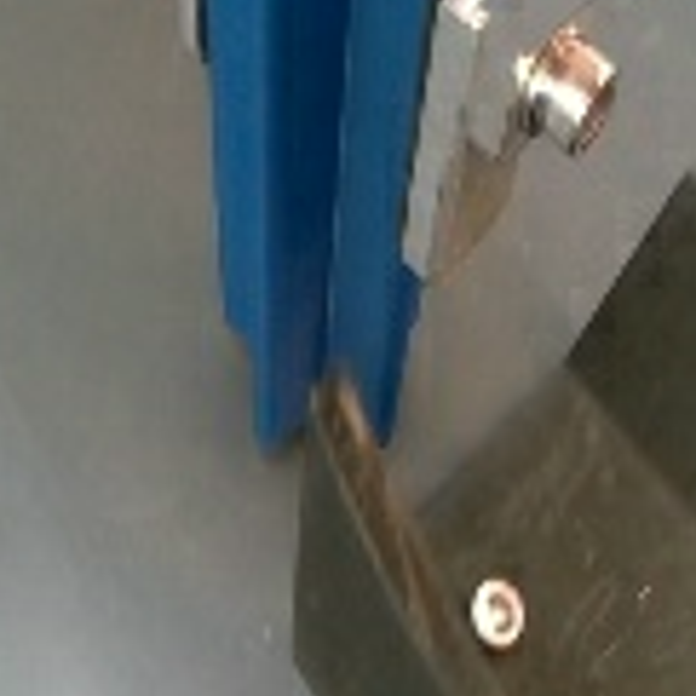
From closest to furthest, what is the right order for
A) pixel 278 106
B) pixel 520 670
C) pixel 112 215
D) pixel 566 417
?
pixel 278 106, pixel 520 670, pixel 566 417, pixel 112 215

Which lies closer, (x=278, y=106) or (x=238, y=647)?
(x=278, y=106)

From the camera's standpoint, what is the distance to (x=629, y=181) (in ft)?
0.775

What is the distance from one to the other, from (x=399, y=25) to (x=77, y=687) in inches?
4.46

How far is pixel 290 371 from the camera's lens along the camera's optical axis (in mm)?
170

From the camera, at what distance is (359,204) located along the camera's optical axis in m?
0.146

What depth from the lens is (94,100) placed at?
0.233 metres

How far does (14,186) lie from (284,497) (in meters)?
0.093

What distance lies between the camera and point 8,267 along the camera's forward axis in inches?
8.25

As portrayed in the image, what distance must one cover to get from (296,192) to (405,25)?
3.0 centimetres

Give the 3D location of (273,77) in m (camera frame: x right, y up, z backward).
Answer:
(-0.010, 0.028, -0.123)

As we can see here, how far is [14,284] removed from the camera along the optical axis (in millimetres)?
208

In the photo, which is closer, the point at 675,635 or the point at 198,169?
the point at 675,635

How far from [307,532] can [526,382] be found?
3.39 inches

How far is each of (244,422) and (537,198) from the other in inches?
3.46

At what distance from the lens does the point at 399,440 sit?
20.0cm

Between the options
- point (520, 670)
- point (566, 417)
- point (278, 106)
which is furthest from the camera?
point (566, 417)

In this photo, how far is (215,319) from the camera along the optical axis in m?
0.209

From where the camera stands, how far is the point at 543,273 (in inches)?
8.73

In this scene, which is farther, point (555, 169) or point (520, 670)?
point (555, 169)

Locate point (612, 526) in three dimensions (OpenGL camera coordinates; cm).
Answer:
(5.3, -2.7, -18.8)

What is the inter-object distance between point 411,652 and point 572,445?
85 mm

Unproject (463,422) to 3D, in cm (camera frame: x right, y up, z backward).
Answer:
(2.5, -1.2, -20.3)
